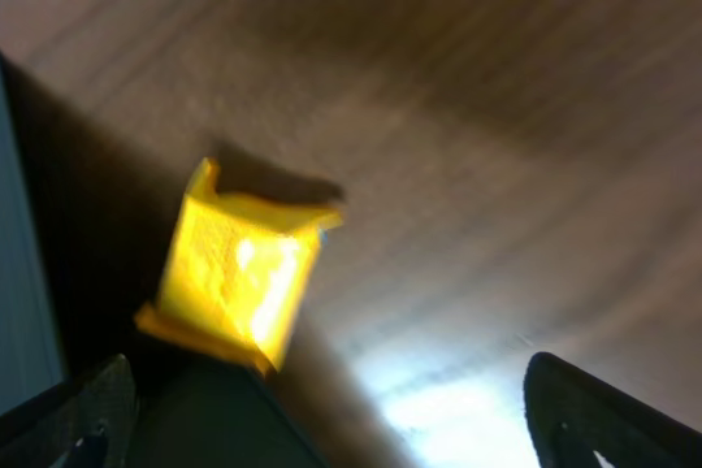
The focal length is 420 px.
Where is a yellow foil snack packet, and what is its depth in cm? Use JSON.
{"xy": [247, 239], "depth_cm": 14.9}
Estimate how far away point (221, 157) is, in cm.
17.4
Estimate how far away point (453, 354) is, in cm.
16.9
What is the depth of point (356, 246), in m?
0.168
